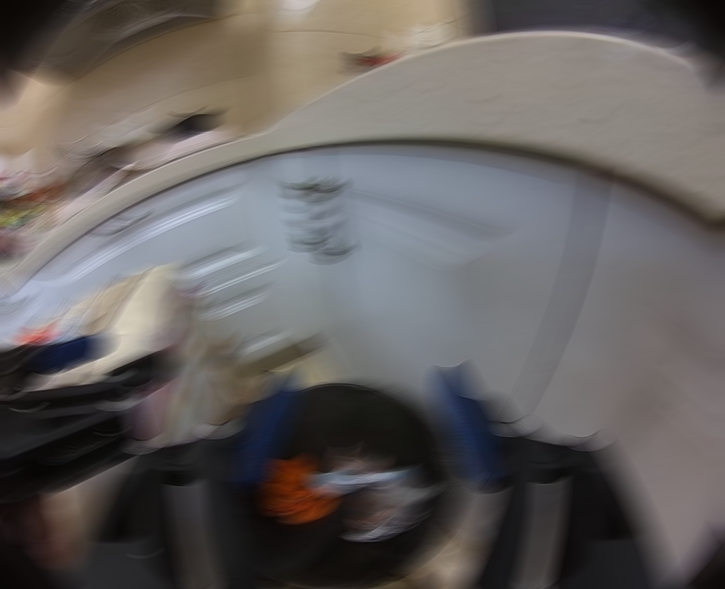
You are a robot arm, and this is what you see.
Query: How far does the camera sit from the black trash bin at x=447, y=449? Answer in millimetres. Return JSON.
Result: {"value_mm": 263}
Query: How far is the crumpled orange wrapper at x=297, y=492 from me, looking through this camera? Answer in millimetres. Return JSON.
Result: {"value_mm": 292}
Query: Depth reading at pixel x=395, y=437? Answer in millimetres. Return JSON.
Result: {"value_mm": 339}
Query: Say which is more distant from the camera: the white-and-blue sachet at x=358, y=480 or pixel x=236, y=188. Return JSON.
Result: {"value": "pixel x=236, y=188"}
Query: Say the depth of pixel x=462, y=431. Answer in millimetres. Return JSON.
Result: {"value_mm": 86}
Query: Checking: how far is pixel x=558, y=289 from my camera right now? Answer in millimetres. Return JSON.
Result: {"value_mm": 139}
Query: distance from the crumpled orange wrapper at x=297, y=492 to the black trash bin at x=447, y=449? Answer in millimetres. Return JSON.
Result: {"value_mm": 198}
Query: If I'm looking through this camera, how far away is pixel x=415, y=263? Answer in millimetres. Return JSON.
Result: {"value_mm": 260}
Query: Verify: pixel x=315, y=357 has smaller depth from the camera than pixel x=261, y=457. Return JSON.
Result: {"value": false}
